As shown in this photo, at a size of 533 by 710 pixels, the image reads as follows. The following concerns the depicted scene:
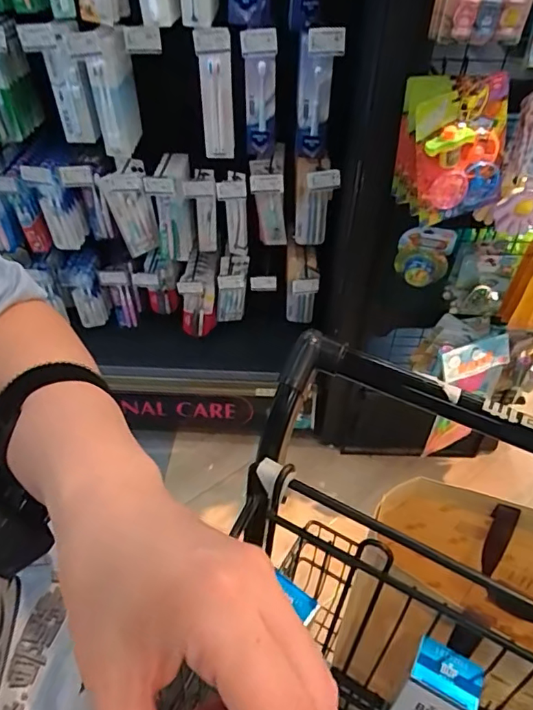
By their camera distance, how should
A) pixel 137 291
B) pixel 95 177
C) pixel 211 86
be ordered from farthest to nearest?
pixel 137 291, pixel 95 177, pixel 211 86

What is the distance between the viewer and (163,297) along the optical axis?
1.62m

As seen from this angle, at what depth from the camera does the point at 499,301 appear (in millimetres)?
1060

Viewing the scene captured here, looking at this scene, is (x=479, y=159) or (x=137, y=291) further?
(x=137, y=291)

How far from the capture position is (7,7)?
40.75 inches

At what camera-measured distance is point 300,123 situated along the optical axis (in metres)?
1.15

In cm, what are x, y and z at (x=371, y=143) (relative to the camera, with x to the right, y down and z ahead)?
(22.8, -45.7, 110.0)

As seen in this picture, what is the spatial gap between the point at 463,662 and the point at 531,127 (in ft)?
2.79

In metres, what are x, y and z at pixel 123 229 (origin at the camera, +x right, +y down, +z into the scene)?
(-0.373, -0.326, 1.323)

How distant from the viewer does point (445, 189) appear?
844 millimetres

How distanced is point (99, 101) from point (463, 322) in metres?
1.00

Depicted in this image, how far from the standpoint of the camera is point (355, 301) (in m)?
1.49

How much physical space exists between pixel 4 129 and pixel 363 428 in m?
1.24

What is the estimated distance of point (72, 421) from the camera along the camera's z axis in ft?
0.85

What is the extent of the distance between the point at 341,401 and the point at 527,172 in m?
0.83

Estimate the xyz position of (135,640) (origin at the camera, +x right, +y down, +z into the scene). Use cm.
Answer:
(-4.3, 9.3, 16.6)

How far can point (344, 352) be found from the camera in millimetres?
442

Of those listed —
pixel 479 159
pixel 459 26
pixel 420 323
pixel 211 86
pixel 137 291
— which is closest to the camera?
pixel 459 26

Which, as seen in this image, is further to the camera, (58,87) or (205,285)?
(205,285)

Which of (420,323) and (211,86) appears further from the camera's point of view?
(420,323)

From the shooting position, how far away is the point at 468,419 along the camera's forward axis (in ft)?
1.33

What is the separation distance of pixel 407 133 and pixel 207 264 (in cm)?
78.2

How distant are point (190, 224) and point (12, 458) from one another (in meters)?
1.17
